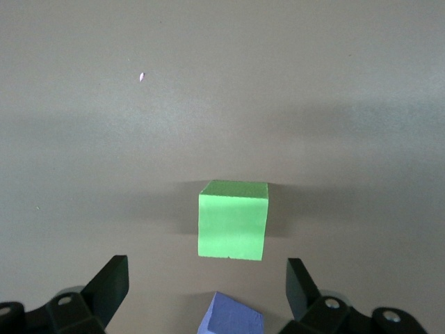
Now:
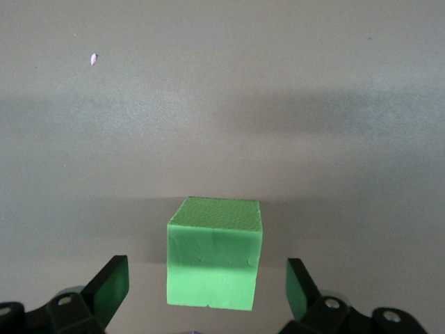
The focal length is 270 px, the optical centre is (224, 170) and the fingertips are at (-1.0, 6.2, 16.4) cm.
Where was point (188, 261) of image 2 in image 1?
[214, 222]
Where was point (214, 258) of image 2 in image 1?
[233, 220]
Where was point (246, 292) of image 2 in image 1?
[257, 246]
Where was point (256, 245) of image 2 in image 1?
[263, 210]
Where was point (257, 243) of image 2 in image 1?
[264, 208]
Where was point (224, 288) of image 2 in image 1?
[241, 242]
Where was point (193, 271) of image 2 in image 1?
[217, 229]
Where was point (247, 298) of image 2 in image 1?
[257, 251]
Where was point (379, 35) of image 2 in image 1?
[357, 51]
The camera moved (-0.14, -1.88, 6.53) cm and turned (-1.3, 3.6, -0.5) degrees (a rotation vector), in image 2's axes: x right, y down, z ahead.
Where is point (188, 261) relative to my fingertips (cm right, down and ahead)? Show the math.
Same point in image 1: (214, 222)
Lens distortion: small
Corrected for the turn = (214, 222) rotated by (1.3, -3.6, 0.5) degrees = (197, 216)
Shift in y = 216 - 261 = -45 px
Pixels from centre = 216 - 170 = 46 px
Depth = (focal length * move down - pixels from centre * move ahead) / shift = (270 * (-1.88) - 46 * 6.53) / (-45) = (-507.6 - 300.38) / (-45) = -807.98 / (-45) = 18.0 cm
Right of the camera = (x - centre x) * depth / focal length = (188 - 224) * 18.0 / 270 = -2.4 cm
Down from the camera = (y - centre y) * depth / focal length = (261 - 170) * 18.0 / 270 = 6.1 cm
From the fingertips = (right, down, depth) - fingertips = (-2.4, 6.1, 18.0) - (-1.0, 6.2, 16.4) = (-1.4, -0.1, 1.6) cm
Between the fingers? no
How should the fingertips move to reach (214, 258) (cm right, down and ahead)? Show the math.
Same point in image 1: (233, 220)
Lens distortion: small
Corrected for the turn = (233, 220) rotated by (1.3, -3.6, 0.5) degrees = (216, 214)
Shift in y = 214 - 258 = -44 px
Pixels from centre = 214 - 170 = 44 px
Depth = (focal length * move down - pixels from centre * move ahead) / shift = (270 * (-1.88) - 44 * 6.53) / (-44) = (-507.6 - 287.32) / (-44) = -794.92 / (-44) = 18.1 cm
Right of the camera = (x - centre x) * depth / focal length = (214 - 224) * 18.1 / 270 = -0.7 cm
Down from the camera = (y - centre y) * depth / focal length = (258 - 170) * 18.1 / 270 = 5.9 cm
From the fingertips = (right, down, depth) - fingertips = (-0.7, 5.9, 18.1) - (-1.0, 6.2, 16.4) = (0.3, -0.3, 1.7) cm
Between the fingers? no
